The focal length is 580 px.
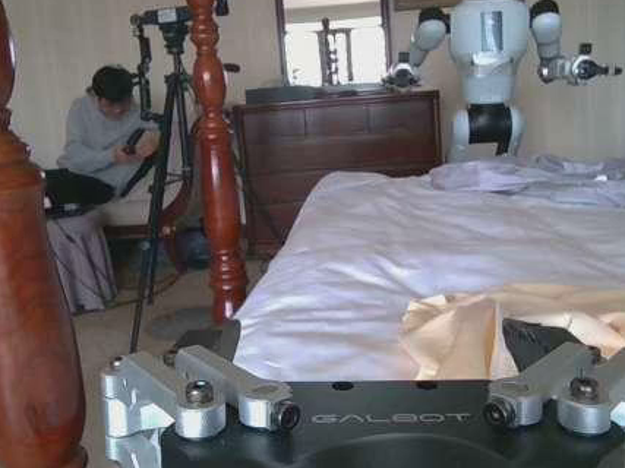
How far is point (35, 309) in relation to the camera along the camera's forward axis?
0.546m

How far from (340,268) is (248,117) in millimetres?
2537

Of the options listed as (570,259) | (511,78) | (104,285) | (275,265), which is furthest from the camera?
(104,285)

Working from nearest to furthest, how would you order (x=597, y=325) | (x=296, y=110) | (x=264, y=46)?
(x=597, y=325)
(x=296, y=110)
(x=264, y=46)

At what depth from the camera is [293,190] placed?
3343 millimetres

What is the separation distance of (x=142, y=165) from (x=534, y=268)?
2823 mm

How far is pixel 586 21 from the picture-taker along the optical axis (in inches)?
134.10

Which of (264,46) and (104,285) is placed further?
(264,46)

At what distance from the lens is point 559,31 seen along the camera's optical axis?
2024 millimetres

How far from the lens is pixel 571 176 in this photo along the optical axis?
1.363 meters

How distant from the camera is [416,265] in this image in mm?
834

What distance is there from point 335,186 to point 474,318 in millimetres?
1211

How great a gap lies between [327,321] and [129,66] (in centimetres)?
353.5

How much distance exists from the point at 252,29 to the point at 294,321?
3.269 m

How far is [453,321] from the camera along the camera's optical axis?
47.1 cm

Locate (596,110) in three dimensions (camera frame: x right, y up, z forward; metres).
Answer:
(1.804, 0.785, 3.524)

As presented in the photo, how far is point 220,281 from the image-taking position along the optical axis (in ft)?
4.923

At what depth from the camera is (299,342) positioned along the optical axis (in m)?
0.604

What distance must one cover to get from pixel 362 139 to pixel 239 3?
4.104 ft

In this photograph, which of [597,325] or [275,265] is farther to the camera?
[275,265]

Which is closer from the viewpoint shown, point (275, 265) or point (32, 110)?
point (275, 265)

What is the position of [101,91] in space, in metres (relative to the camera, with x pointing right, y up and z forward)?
(-1.065, 0.726, 2.935)

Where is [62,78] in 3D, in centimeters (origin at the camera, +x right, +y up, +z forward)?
(-163.6, 102.4, 379.7)
